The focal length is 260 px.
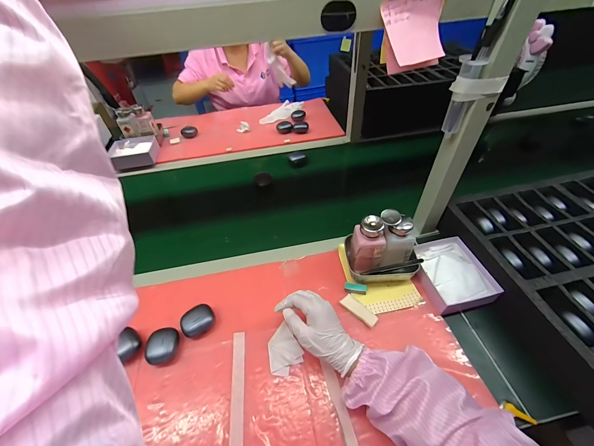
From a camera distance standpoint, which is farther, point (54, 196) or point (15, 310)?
point (54, 196)

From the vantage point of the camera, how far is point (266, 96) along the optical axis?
1.32m

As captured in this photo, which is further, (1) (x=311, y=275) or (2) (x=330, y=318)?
(1) (x=311, y=275)

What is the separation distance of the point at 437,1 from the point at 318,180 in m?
0.56

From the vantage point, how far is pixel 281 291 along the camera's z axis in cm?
52.3

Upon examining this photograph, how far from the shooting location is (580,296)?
1.389 ft

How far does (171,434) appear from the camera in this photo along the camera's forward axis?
376 millimetres

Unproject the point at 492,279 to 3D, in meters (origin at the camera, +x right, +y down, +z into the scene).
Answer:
(0.360, 0.104, 0.481)

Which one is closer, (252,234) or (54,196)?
(54,196)

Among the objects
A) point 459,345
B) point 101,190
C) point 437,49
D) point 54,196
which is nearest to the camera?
point 54,196

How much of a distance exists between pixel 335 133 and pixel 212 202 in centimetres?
49.7

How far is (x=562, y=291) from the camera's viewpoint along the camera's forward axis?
42.0 cm

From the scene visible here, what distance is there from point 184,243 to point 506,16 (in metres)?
0.69

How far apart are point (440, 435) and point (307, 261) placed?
0.34 metres

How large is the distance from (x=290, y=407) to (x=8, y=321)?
0.39 meters

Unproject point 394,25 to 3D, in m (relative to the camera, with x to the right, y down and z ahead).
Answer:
(0.119, -0.239, 0.316)

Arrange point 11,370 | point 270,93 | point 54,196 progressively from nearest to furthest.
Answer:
1. point 11,370
2. point 54,196
3. point 270,93

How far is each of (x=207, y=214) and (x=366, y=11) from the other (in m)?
0.65

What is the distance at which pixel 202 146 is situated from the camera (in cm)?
92.5

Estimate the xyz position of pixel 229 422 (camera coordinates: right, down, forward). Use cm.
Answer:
(-9.9, 29.2, 38.2)

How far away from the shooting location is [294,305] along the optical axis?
0.41 m

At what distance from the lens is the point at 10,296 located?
108mm

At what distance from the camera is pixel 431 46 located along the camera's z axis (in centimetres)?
33.1
